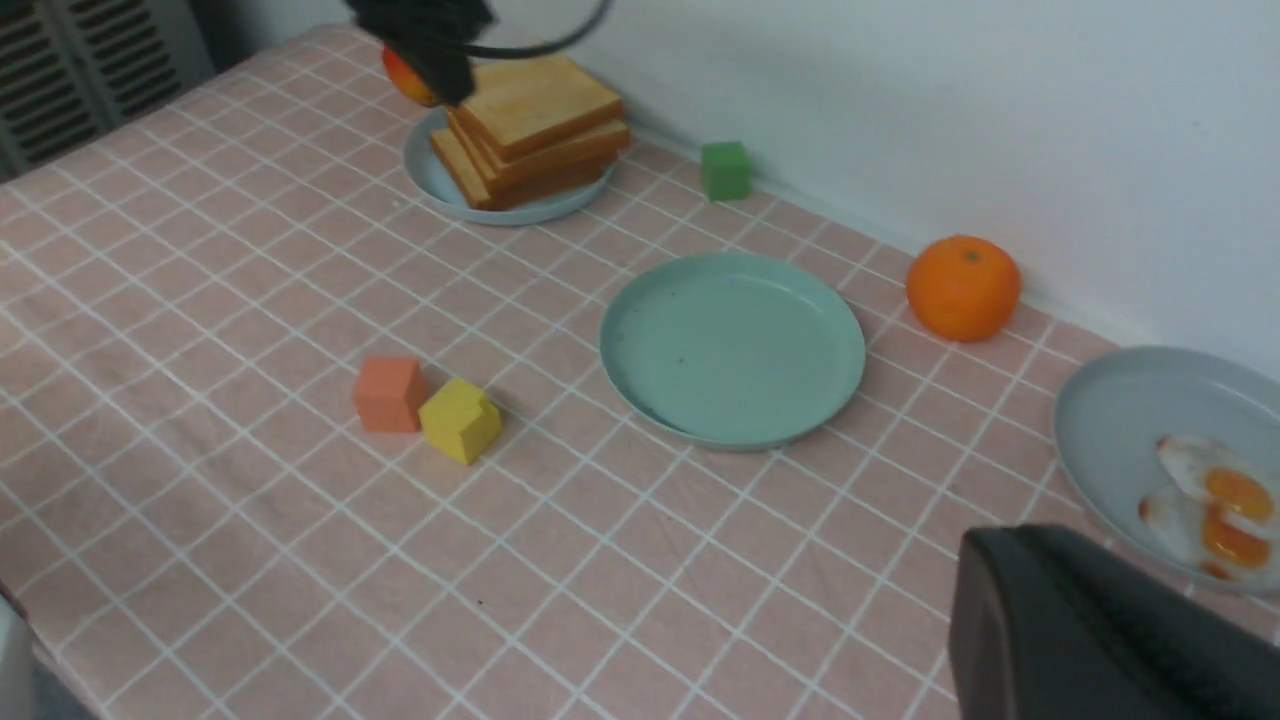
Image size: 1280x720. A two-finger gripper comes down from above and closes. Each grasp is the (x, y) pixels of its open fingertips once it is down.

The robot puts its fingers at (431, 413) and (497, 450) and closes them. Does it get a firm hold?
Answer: Yes

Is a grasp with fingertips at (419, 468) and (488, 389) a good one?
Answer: Yes

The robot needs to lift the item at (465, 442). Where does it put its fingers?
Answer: [[435, 460], [504, 414]]

